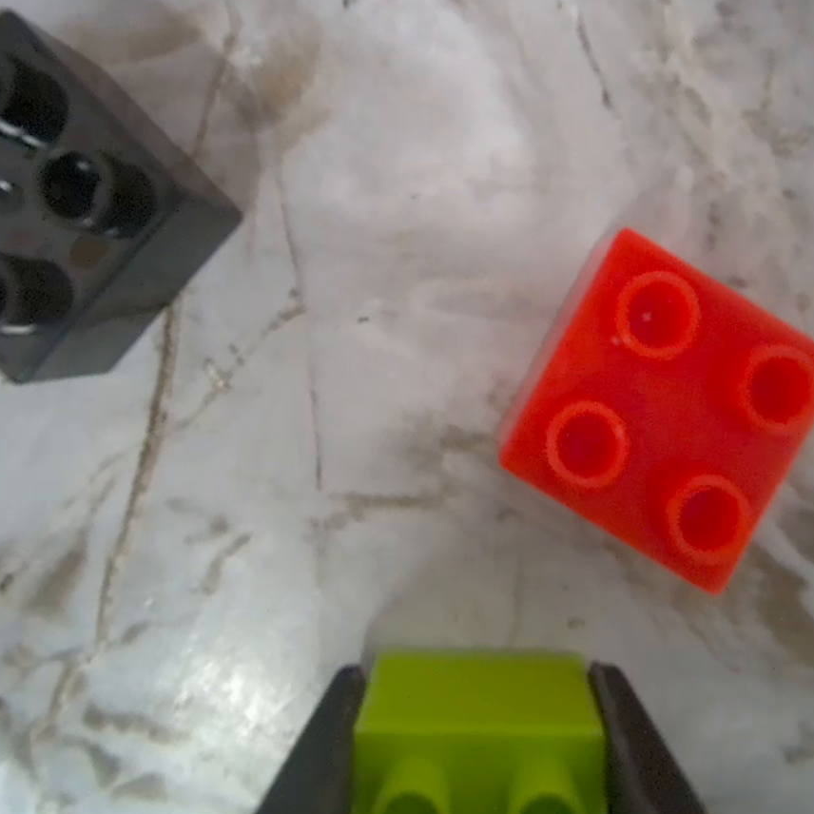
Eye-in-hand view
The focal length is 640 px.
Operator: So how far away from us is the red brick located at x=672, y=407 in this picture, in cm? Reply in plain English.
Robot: The distance from the camera to the red brick located at x=672, y=407 is 7.7 centimeters.
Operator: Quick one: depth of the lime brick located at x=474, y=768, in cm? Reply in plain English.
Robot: Measured from the camera, the lime brick located at x=474, y=768 is 7.5 centimeters away.
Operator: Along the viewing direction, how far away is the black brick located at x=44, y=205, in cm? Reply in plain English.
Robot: The black brick located at x=44, y=205 is at a depth of 7.5 centimeters.
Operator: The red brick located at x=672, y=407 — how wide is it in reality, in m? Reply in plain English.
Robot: The red brick located at x=672, y=407 measures 0.032 meters across.
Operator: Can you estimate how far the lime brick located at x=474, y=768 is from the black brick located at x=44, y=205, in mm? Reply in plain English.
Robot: Straight-line distance, the black brick located at x=44, y=205 to the lime brick located at x=474, y=768: 79 millimeters.
